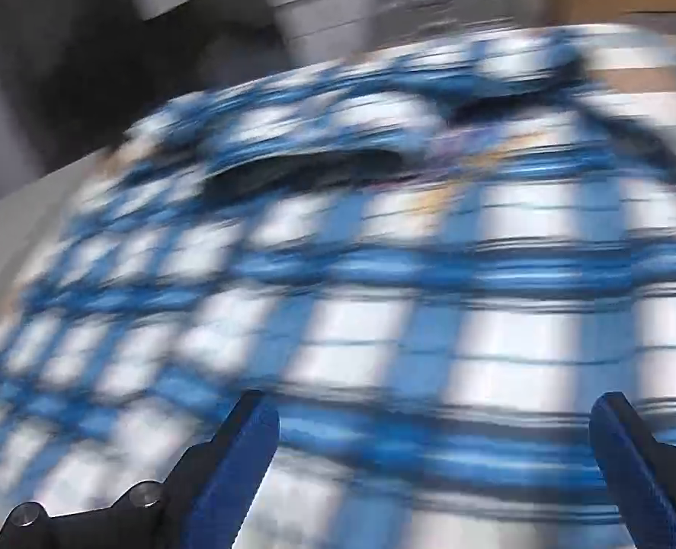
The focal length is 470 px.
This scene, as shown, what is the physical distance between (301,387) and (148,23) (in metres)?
2.105

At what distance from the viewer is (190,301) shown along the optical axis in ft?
0.995

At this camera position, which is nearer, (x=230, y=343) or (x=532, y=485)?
(x=532, y=485)

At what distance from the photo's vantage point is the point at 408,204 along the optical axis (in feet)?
0.961

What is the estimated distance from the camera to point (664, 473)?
0.067 metres

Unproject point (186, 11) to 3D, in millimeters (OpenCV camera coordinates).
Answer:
(-762, -1189, 1866)

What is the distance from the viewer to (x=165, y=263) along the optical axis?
1.144 feet

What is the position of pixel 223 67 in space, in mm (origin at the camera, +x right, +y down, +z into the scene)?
(-538, -896, 1900)

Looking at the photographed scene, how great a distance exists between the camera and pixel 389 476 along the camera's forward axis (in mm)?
171

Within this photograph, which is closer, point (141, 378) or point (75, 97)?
point (141, 378)

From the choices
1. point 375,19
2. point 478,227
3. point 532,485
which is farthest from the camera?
point 375,19

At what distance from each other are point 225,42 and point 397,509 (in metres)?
2.136

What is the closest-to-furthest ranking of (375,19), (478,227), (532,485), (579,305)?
(532,485) → (579,305) → (478,227) → (375,19)

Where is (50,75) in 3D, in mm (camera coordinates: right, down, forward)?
(-1616, -1029, 2041)

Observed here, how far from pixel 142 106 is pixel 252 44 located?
611 millimetres

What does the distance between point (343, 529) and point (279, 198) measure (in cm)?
24.8

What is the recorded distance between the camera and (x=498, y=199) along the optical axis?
0.267m

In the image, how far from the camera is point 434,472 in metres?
0.165

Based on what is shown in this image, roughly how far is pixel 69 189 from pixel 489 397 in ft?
1.808

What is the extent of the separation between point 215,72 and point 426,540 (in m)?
2.104

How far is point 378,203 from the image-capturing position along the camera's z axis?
303 millimetres

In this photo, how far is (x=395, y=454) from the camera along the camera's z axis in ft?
0.581

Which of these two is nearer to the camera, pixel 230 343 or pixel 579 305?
pixel 579 305
